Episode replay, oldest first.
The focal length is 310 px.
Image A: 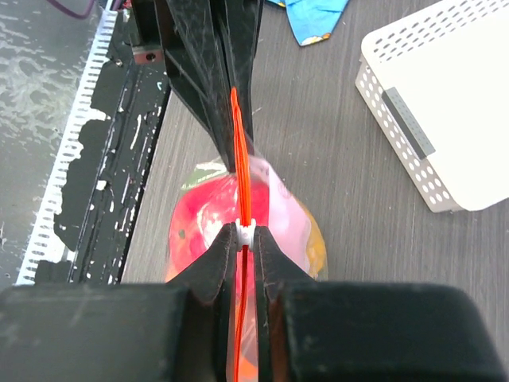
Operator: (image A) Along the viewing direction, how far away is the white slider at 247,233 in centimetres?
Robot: From where the picture was taken, the white slider at 247,233 is about 13.9 cm away.
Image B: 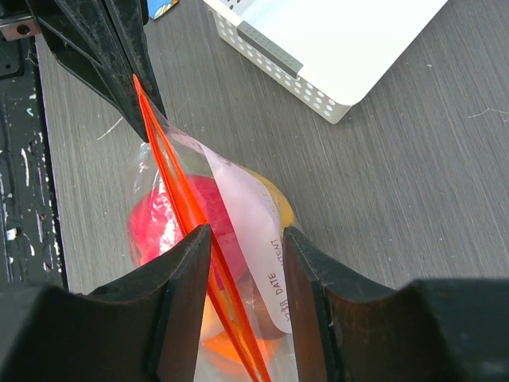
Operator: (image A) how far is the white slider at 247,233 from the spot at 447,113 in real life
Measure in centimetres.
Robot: The estimated distance from the white slider at 247,233 to the spot at 447,113 is 37.2 cm.
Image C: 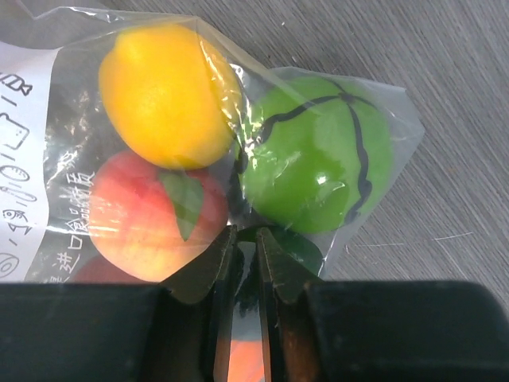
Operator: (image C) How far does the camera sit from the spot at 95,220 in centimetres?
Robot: The camera depth at the spot at 95,220 is 14.7 cm.
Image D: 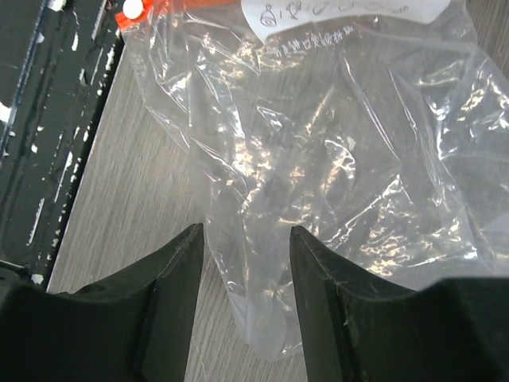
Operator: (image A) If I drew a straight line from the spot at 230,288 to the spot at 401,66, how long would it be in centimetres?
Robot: As the crow flies, the spot at 230,288 to the spot at 401,66 is 42.7 cm.
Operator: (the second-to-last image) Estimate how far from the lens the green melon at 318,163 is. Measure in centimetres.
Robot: Judging by eye, the green melon at 318,163 is 14.1 cm from the camera.
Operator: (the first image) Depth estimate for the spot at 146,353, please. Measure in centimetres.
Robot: The distance from the camera to the spot at 146,353 is 3.1 cm.
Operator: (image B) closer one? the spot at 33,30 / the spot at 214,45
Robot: The spot at 33,30 and the spot at 214,45 differ in depth, and the closer of them is the spot at 33,30.
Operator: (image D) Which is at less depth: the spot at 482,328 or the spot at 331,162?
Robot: Between the spot at 482,328 and the spot at 331,162, the one that comes first in depth is the spot at 482,328.
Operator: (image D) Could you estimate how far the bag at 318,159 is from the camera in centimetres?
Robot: From where the picture was taken, the bag at 318,159 is about 24.2 cm away.
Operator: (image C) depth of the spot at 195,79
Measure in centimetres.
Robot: The range from the camera to the spot at 195,79 is 13.8 cm.
